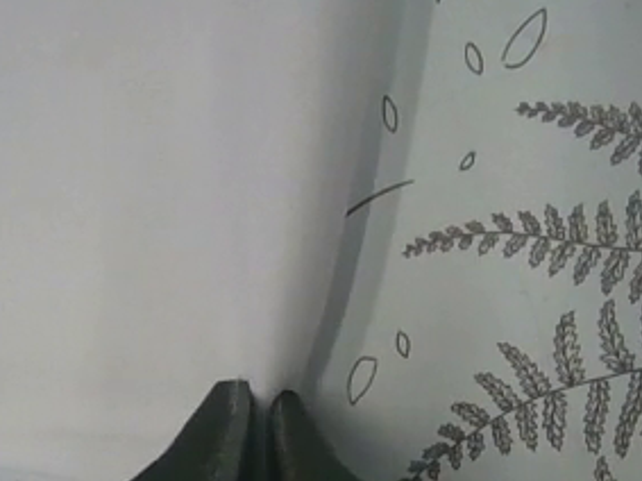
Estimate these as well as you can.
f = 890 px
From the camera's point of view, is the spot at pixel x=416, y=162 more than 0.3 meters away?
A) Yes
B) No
B
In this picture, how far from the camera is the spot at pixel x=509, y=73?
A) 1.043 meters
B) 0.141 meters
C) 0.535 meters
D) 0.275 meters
B
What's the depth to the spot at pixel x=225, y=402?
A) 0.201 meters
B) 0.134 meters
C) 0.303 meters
B
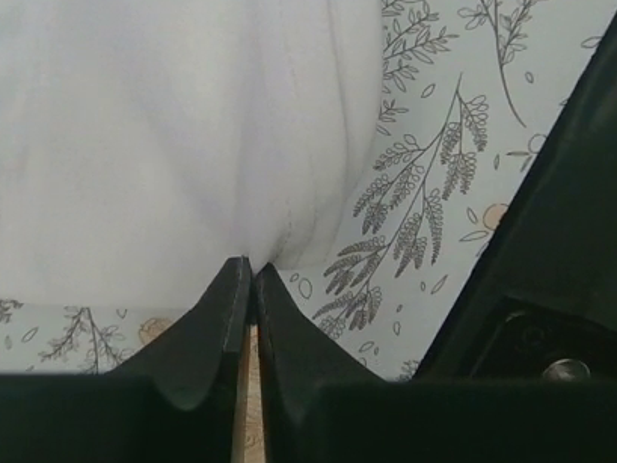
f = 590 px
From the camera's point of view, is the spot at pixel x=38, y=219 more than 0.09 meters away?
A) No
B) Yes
B
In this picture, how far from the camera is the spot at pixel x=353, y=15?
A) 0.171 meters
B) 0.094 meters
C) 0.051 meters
A
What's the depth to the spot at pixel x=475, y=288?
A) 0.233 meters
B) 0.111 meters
A
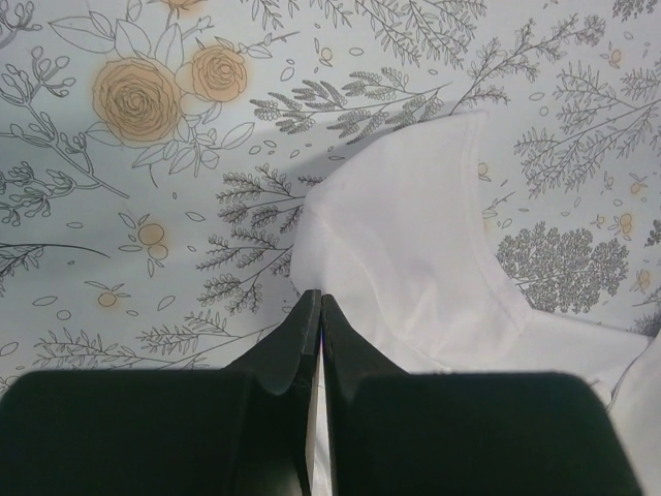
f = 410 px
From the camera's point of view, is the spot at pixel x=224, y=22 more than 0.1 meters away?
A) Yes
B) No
A
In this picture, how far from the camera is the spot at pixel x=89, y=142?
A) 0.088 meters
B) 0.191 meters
B
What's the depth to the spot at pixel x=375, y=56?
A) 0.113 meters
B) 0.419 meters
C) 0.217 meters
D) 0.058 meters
C
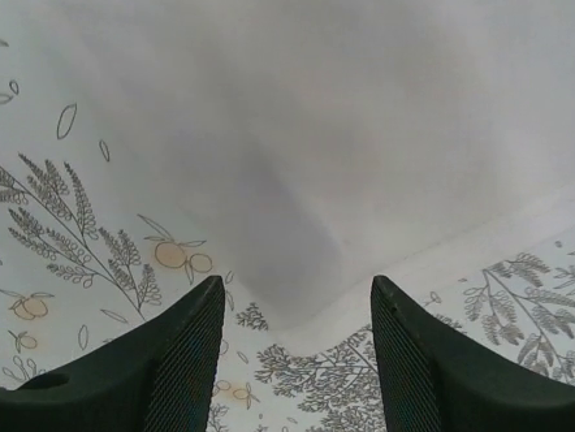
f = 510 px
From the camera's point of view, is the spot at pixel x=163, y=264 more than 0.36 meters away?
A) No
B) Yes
A
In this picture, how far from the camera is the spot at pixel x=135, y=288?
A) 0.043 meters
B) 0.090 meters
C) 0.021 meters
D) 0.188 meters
D
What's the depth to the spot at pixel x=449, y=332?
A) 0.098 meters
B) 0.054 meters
A
